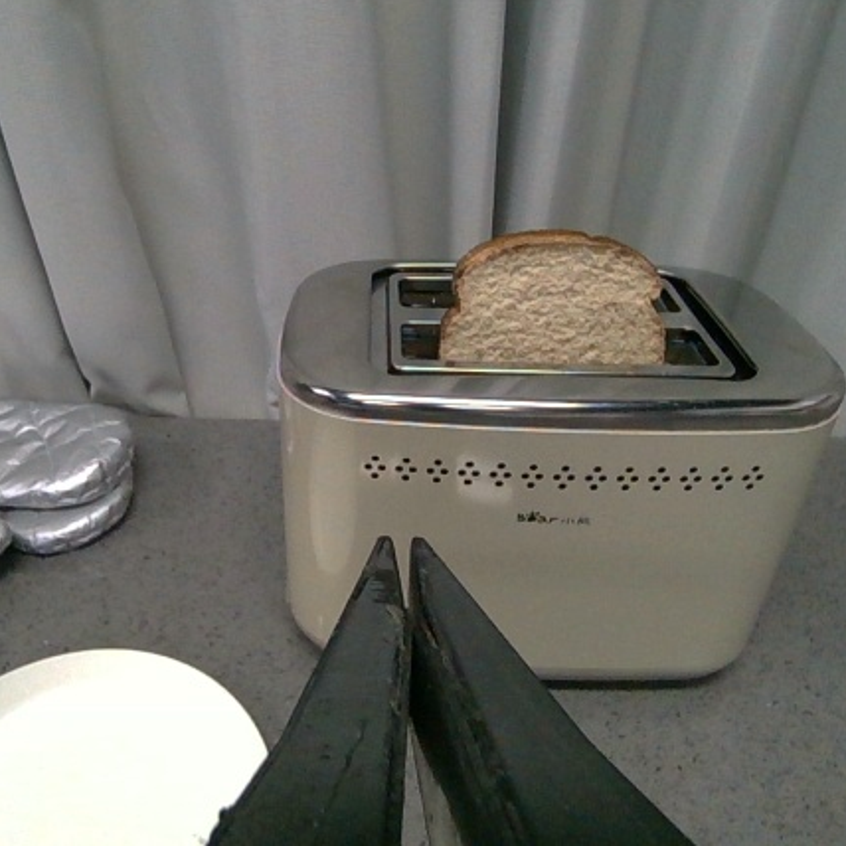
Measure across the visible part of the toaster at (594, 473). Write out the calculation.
Physical span: about 23.0 cm
Edge pixels: (283, 465), (808, 479)
Span in the image = sqrt((808 - 283)^2 + (479 - 465)^2) = 525 px
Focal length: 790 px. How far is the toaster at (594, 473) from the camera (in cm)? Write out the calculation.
Depth = focal length * physical span / span in the image = 790 * 23.0 / 525 = 34.6 cm
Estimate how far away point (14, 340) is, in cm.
60.6
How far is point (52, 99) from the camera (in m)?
0.50
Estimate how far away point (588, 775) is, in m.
0.06
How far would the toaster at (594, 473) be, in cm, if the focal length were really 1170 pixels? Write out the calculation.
Depth = focal length * physical span / span in the image = 1170 * 23.0 / 525 = 51.3 cm
